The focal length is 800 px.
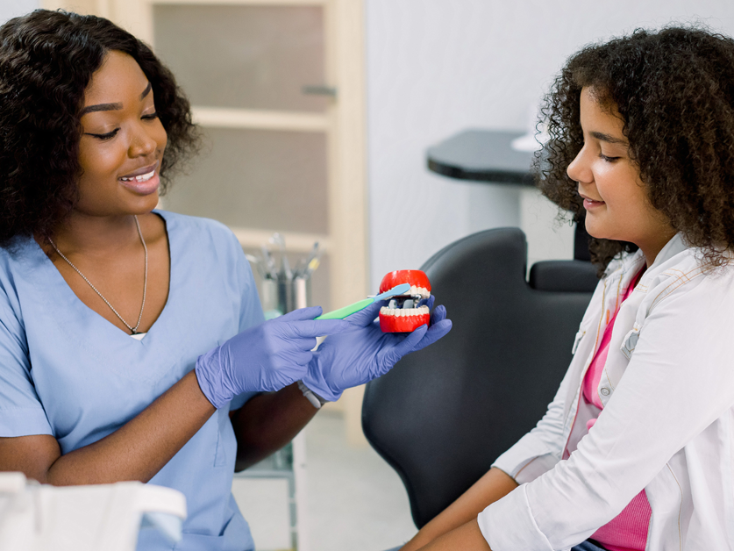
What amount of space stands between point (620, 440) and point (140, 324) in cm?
68

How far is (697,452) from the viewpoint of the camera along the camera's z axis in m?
0.93

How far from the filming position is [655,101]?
93 centimetres

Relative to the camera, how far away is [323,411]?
2990 millimetres

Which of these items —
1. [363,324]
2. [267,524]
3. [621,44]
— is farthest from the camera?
[267,524]

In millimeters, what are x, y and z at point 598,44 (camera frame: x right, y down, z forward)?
(337, -336, 1156)

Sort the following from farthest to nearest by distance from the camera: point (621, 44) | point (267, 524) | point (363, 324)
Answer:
point (267, 524), point (363, 324), point (621, 44)

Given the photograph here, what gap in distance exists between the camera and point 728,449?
0.92 meters

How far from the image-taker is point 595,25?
2.30 meters

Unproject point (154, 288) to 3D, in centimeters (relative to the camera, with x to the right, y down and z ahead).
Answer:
(-32, 2, 122)

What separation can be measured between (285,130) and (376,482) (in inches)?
47.5

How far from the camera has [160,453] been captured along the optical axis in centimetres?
105

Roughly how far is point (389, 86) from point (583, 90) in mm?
1545

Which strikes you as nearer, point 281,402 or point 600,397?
point 600,397

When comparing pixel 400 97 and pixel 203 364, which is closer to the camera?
pixel 203 364

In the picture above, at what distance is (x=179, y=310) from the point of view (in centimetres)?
120

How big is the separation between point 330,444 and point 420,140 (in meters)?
1.09

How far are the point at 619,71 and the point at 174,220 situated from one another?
727 millimetres

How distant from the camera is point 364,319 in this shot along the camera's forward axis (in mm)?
1222

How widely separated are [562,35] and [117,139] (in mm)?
1625

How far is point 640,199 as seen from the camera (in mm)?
998

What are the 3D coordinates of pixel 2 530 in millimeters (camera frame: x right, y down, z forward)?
(-208, 146, 467)
